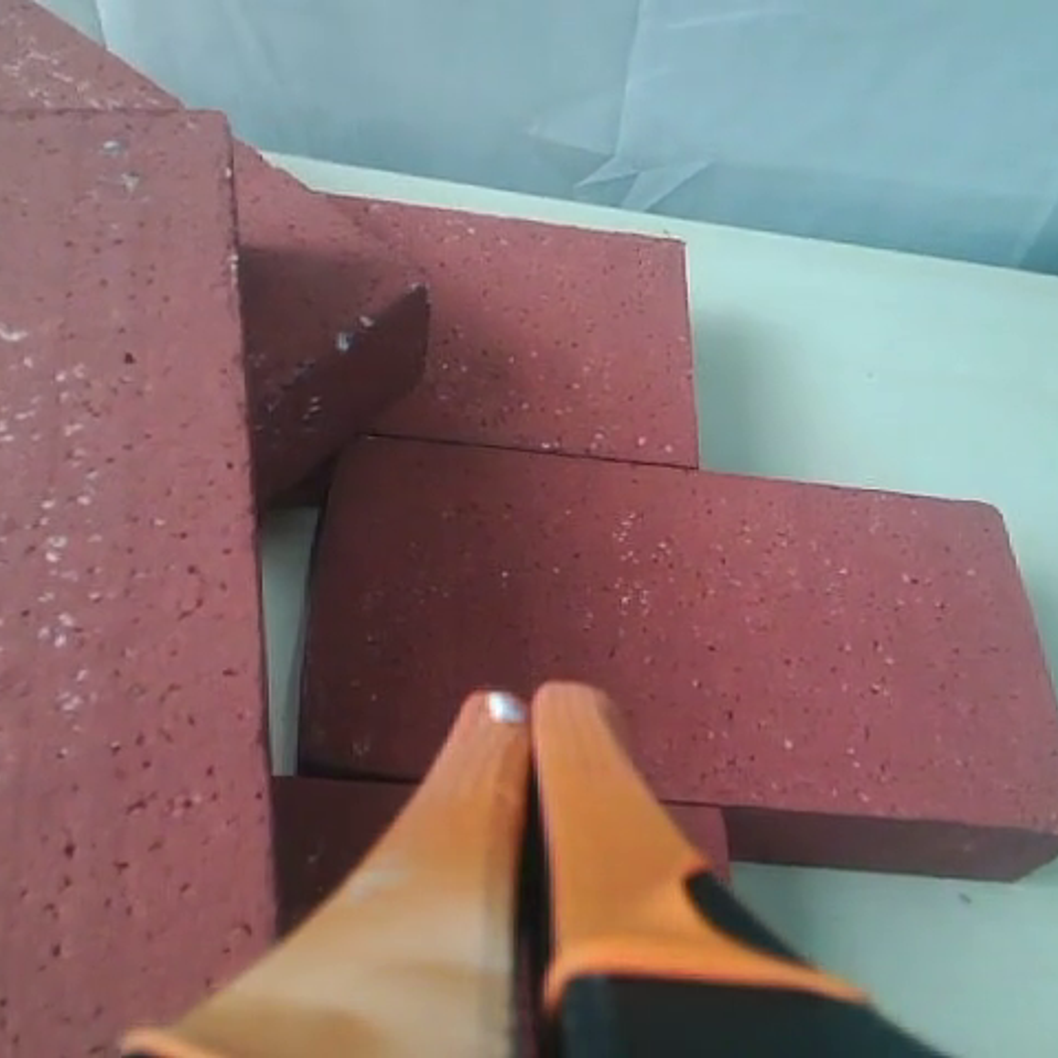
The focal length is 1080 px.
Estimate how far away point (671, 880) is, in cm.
7.9
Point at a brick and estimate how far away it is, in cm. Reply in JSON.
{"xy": [816, 651], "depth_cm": 34.8}
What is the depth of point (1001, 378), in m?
0.51
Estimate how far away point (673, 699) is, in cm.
33.1
